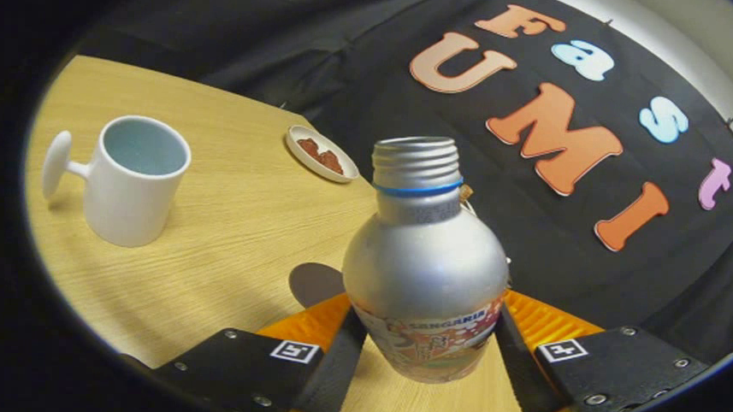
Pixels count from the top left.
Q1. How far is the bottle @ 425,259 from me, looking through this camera? In cm, please. Just the number.
A1. 8.8

Q2. How far is the spot at 203,242 from me, looking through this camera? In cm, please. Just the number.
A2. 22.4

Q3. How far is the spot at 311,87 from me, looking through this camera? In cm, please. Just the number.
A3. 78.0

Q4. How far is the table @ 227,242 from me, looking through this camera? In cm, please. Just the number.
A4. 24.8

Q5. How far is the spot at 473,227 from me, looking through this camera? In cm, please. Just the number.
A5. 9.6

Q6. How far is the spot at 281,85 from me, looking through this camera? In cm, please. Just the number.
A6. 74.5

Q7. is the camera less than 40 centimetres away from the spot at 208,239
A7. yep

Q8. Which one is farther, camera-wise: the spot at 608,367 or the spot at 236,160?
A8. spot at 236,160

